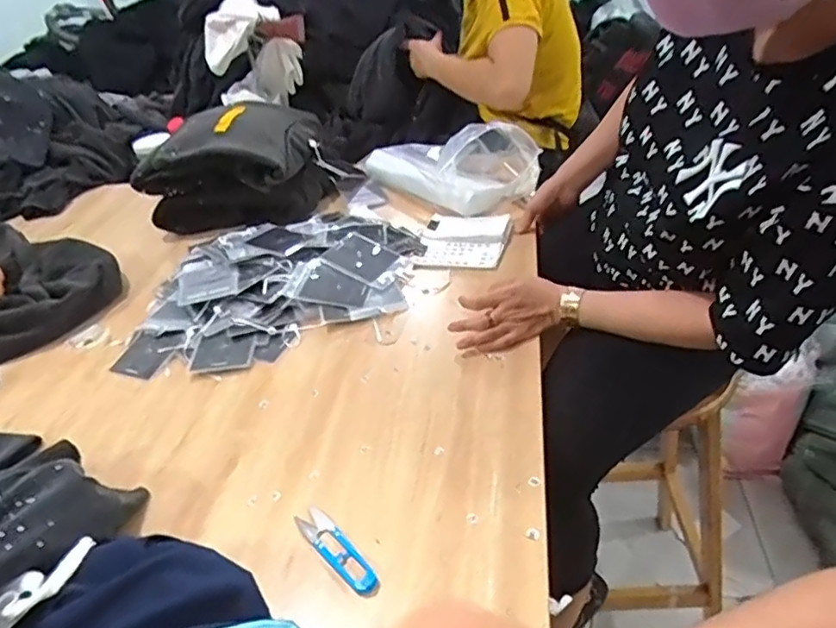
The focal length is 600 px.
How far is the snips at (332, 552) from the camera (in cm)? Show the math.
Edge pixels: (296, 516), (368, 597)
Actual span ≈ 10.6 cm
Apparent span = √((368 - 296)² + (597 - 516)²) = 108 px
Depth = focal length × actual span / apparent span = 600 × 10.6 / 108 = 58.9 cm
